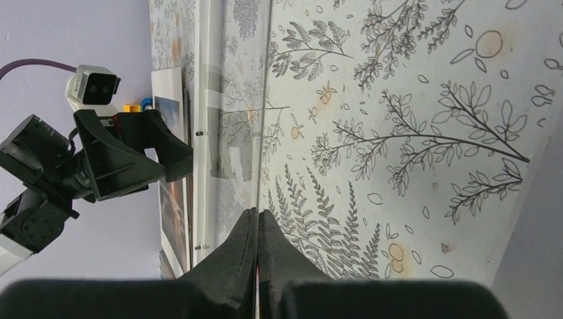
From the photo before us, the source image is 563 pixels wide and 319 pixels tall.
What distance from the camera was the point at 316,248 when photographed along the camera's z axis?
0.749 feet

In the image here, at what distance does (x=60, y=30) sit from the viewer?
2.375ft

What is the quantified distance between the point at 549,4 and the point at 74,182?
45.5 centimetres

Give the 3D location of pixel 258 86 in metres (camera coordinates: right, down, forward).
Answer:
(-0.019, -0.059, 0.289)

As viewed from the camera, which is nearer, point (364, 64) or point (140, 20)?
point (364, 64)

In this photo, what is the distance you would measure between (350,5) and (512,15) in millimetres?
83

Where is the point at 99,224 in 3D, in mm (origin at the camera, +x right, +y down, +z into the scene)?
(-450, 160, 848)

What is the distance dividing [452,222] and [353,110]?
0.074 meters

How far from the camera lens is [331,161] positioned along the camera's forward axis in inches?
8.19

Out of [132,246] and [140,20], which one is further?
[132,246]

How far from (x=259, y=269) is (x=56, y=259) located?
3.075ft

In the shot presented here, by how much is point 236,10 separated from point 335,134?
6.92 inches

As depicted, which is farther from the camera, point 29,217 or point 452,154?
point 29,217

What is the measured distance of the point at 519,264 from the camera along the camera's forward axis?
0.119 metres

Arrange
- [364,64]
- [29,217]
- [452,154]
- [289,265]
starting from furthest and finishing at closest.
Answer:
[29,217]
[364,64]
[452,154]
[289,265]

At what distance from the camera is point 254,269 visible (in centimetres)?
8.3

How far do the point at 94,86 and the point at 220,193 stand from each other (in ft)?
0.651

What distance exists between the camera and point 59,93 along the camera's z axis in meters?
0.747

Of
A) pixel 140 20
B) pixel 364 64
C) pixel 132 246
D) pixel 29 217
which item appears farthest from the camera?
pixel 132 246

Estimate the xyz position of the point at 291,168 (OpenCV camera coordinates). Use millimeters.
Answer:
(6, 6, 251)

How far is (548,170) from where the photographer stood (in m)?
0.110

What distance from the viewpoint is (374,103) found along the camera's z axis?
0.174 metres

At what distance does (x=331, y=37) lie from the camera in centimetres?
19.9
